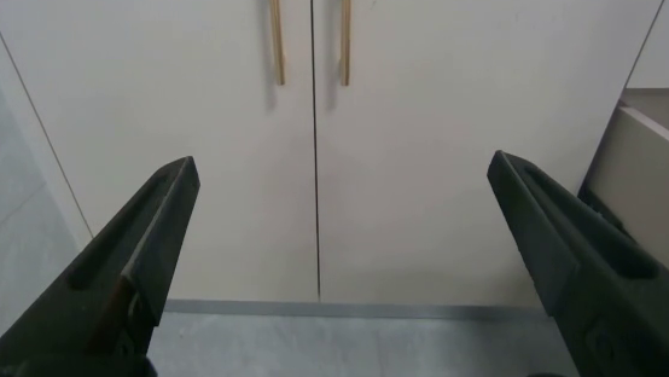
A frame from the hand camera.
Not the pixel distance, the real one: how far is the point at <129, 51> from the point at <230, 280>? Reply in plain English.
The distance is about 440 mm.
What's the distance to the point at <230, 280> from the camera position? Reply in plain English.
Somewhere near 742 mm.
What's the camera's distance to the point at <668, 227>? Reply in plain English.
It's roughly 480 mm from the lens.
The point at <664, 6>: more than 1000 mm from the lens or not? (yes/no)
No.
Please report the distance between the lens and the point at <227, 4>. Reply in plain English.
Somewhere near 457 mm.
